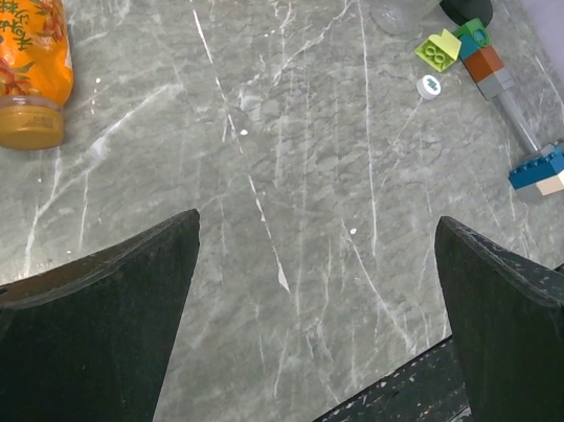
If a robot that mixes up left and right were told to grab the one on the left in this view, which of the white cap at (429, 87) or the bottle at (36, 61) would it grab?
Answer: The white cap.
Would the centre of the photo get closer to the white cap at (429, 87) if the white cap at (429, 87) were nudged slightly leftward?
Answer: Yes.
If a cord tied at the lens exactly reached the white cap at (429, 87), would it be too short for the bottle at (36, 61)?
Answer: No.
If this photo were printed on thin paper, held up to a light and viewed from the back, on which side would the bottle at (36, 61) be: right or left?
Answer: Right.
